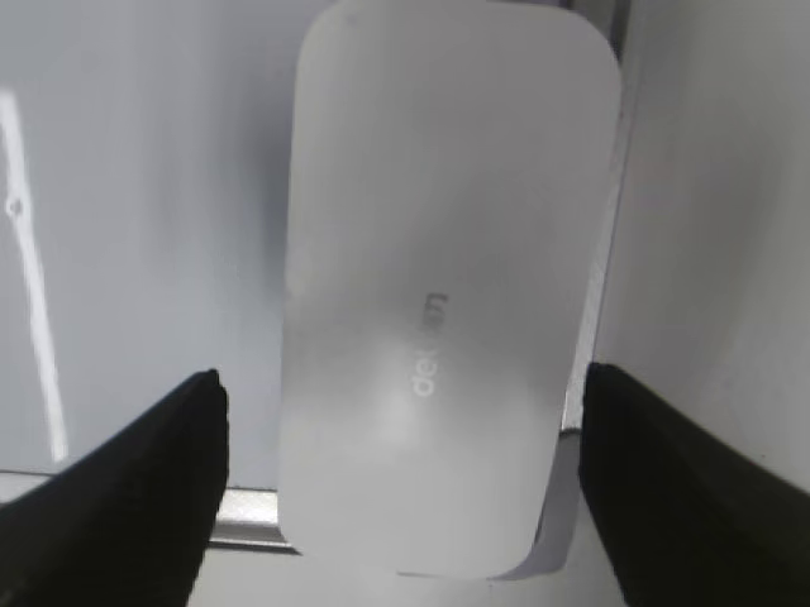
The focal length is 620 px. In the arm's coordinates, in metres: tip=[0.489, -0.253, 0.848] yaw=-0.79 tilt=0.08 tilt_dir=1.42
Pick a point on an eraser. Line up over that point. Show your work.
Eraser: pixel (443, 291)
Spot straight below the gripper: (404, 362)
Offset right in the picture ≈ 0.009 m
Offset up in the picture ≈ 0.016 m
Picture right, in the arm's axes = (cos(yaw), sin(yaw)) = (cos(-0.79), sin(-0.79)) = (0.704, -0.710)
Picture up, in the arm's axes = (-sin(yaw), cos(yaw)) = (0.710, 0.704)
Move = offset right * picture right + offset up * picture up = 0.009 * (0.704, -0.710) + 0.016 * (0.710, 0.704) = (0.018, 0.005) m
Target = tip + move = (0.489, -0.253) + (0.018, 0.005) = (0.507, -0.248) m
Distance to move = sqrt(0.018^2 + 0.005^2) = 0.019 m
Lined up to begin with (within 0.02 m)? 0.019 < 0.02, so yes
